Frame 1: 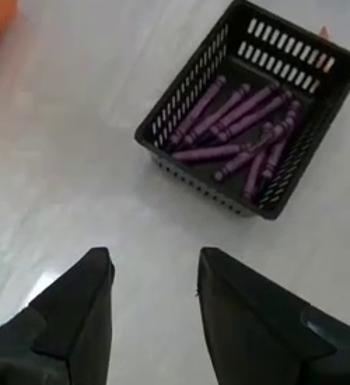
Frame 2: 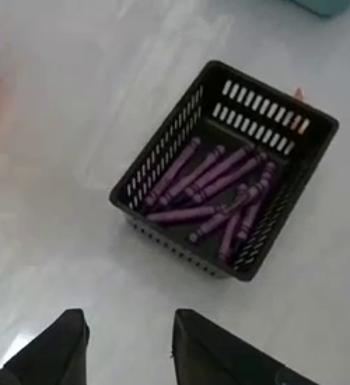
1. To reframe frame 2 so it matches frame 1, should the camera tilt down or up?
Down
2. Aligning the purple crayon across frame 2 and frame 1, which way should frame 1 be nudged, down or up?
Down
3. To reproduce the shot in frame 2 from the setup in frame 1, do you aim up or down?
Up
